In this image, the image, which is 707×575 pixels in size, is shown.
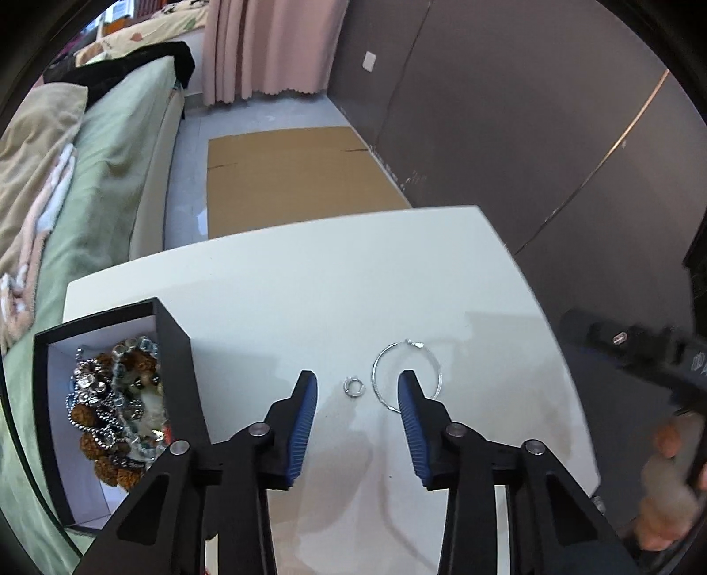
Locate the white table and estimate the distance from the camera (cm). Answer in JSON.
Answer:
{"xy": [309, 283], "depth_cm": 19.6}

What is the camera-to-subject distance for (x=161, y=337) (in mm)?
104

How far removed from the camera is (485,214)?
0.643 meters

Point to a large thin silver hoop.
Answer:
(383, 360)

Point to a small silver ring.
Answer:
[353,387]

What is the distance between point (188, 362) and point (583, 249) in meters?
0.656

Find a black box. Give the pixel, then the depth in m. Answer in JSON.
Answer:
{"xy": [177, 349], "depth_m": 0.124}

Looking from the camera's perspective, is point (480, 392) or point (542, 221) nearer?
point (480, 392)

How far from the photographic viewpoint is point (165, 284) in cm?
16.7

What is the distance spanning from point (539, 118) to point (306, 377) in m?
0.681

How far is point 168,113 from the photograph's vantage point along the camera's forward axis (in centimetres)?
55.9

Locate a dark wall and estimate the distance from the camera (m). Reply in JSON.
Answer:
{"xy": [530, 110], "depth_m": 0.398}

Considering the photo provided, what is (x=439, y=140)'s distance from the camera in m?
0.700

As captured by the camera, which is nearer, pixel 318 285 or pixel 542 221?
pixel 318 285

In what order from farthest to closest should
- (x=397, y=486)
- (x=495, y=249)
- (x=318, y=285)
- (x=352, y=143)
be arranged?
(x=352, y=143) > (x=495, y=249) > (x=318, y=285) > (x=397, y=486)

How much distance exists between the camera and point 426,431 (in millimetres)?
79

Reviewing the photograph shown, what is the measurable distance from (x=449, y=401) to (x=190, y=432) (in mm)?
165

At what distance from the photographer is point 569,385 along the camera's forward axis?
0.675 ft

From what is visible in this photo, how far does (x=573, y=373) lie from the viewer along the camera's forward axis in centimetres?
48.3

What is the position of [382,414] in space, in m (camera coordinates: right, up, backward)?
(0.017, -0.069, -0.166)

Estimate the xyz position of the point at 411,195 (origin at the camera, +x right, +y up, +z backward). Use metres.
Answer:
(0.201, 0.401, -0.905)

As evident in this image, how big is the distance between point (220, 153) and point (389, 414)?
1.126 metres
